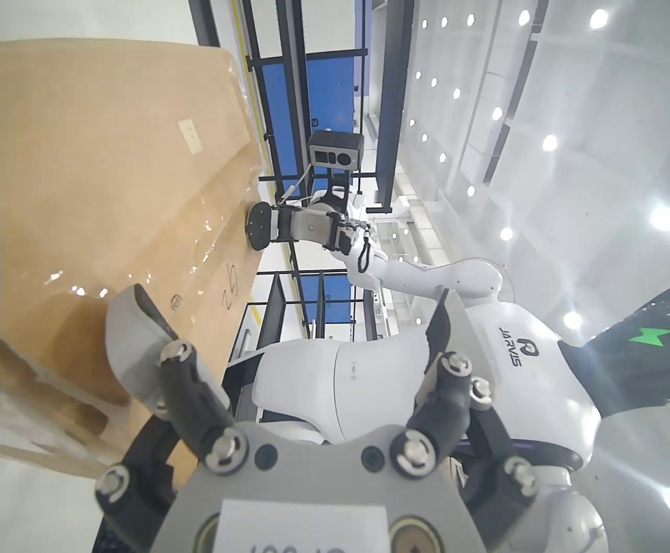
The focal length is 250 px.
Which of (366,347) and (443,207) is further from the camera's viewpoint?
(443,207)

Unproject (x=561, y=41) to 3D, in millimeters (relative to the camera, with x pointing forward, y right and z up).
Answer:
(2996, 3374, 3346)

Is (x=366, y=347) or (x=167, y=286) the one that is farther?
(x=366, y=347)

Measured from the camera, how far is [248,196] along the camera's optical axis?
0.293 m

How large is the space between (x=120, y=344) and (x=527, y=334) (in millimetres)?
537

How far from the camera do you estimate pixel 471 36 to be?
3.897 meters

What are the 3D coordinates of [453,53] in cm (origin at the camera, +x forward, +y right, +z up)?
(428.2, 243.0, 415.5)

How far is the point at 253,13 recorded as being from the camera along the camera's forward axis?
208.6cm

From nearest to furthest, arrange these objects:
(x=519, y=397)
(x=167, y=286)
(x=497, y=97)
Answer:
(x=167, y=286) < (x=519, y=397) < (x=497, y=97)

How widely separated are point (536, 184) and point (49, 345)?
5333 mm

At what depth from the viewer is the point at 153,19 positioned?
335 mm

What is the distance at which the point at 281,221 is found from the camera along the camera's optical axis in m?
0.326

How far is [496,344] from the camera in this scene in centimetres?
40.5

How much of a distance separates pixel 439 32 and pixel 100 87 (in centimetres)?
666.1

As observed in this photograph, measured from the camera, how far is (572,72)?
2996 millimetres

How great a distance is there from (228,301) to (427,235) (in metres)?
5.468

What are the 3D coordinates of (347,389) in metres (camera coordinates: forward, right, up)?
(0.494, 0.055, -0.214)

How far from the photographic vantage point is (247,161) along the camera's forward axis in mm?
290

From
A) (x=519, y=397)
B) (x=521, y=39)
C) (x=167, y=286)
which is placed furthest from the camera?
(x=521, y=39)

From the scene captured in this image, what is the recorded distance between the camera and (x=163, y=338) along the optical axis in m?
0.080

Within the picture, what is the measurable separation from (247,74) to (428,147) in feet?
14.143

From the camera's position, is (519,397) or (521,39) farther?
(521,39)

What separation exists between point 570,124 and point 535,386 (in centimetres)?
488.7
